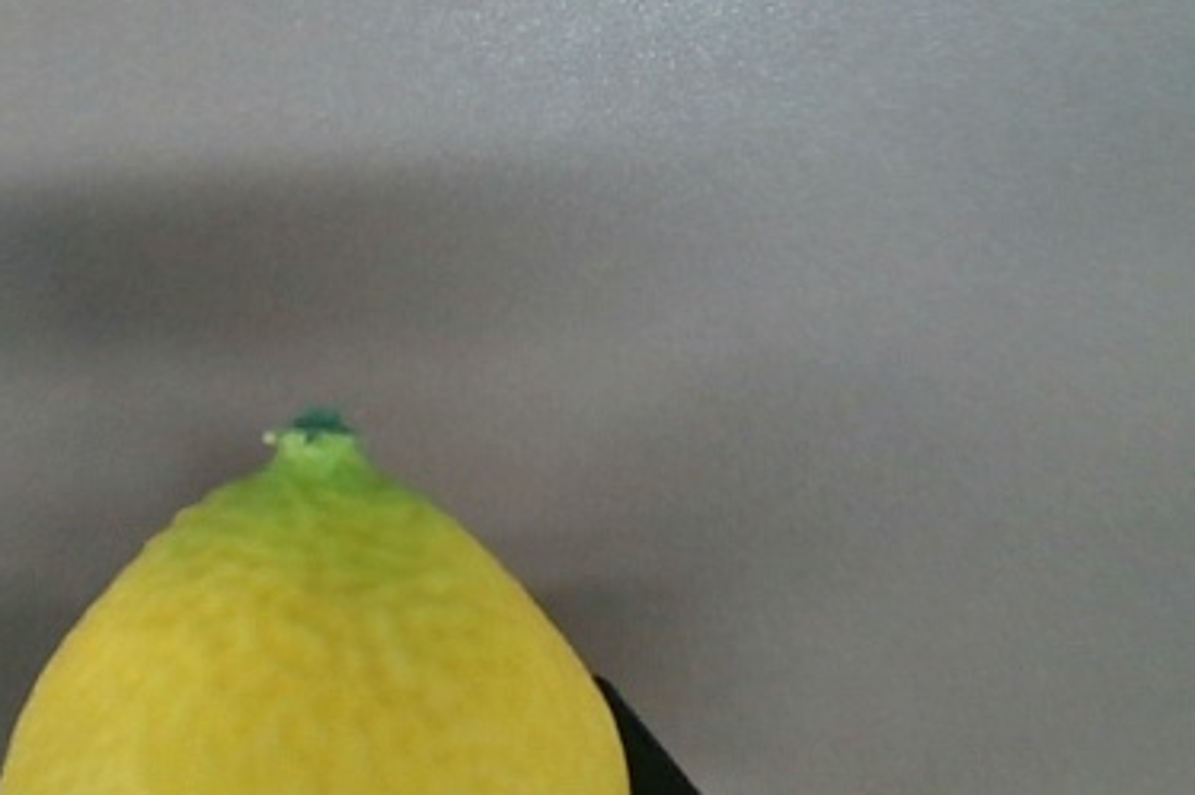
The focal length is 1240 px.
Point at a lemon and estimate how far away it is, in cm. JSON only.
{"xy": [314, 787], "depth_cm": 9.3}
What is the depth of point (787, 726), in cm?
20.4
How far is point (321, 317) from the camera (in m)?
0.197
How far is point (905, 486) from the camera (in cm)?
19.9
